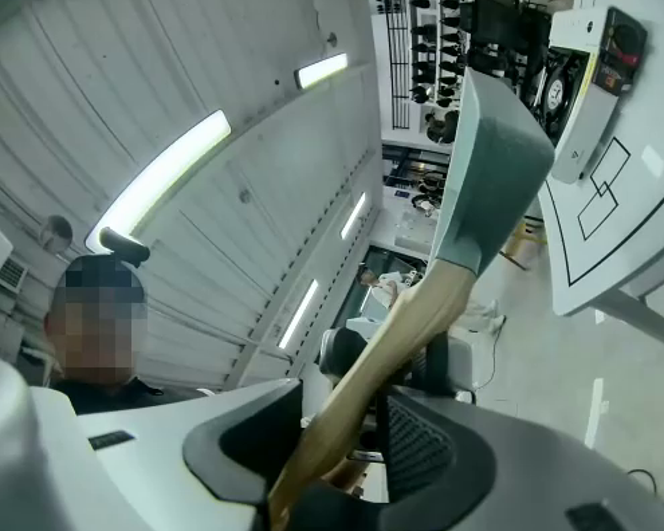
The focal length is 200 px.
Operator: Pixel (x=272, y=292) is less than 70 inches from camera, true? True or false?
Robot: False.
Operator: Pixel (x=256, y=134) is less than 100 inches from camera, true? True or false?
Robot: True.
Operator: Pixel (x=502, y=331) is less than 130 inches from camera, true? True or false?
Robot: True.
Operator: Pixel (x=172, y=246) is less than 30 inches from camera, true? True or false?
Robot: False.
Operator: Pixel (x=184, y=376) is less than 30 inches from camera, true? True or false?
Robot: False.
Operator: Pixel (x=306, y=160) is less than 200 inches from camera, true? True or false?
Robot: True.
